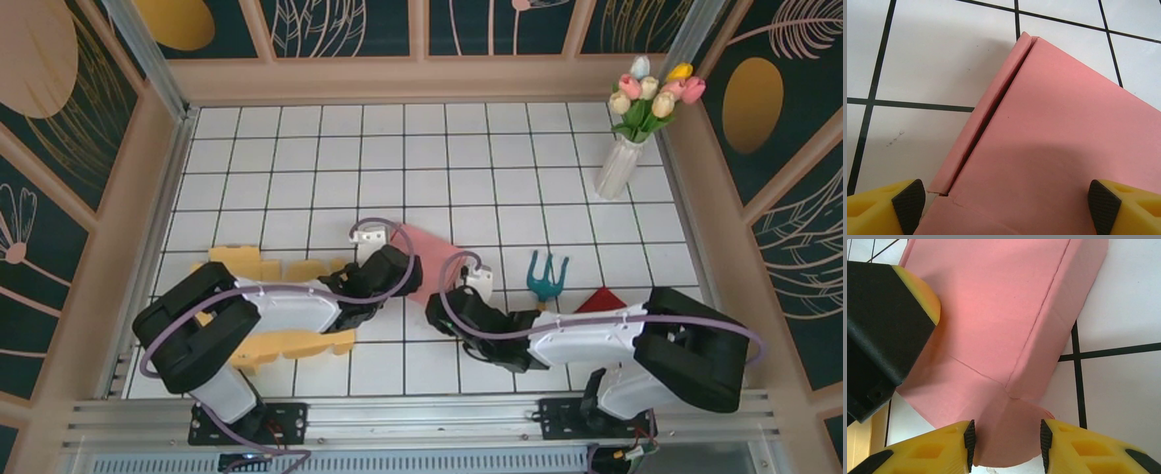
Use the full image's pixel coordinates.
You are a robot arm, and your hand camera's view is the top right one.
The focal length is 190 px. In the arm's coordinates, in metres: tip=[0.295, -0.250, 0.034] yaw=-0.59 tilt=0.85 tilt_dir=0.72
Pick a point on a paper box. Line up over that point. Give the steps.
Paper box: at (1058, 137)
Spot straight below the gripper: (1006, 189)
Gap right in the image ≈ 0.026 m
Gap up in the image ≈ 0.026 m
Image right, in the arm's axes = (cos(yaw), sin(yaw)) = (cos(-0.59), sin(-0.59)) = (0.831, -0.556)
Image up, in the arm's axes = (-sin(yaw), cos(yaw)) = (0.556, 0.831)
Move = gap right × image right + gap up × image up = 0.026 × (0.831, -0.556) + 0.026 × (0.556, 0.831) = (0.036, 0.007) m
Target = tip + move = (0.295, -0.250) + (0.036, 0.007) = (0.331, -0.243) m
Distance to move = √(0.036² + 0.007²) = 0.037 m
Lined up already (within 0.02 m)? 0.037 ≥ 0.02, so no
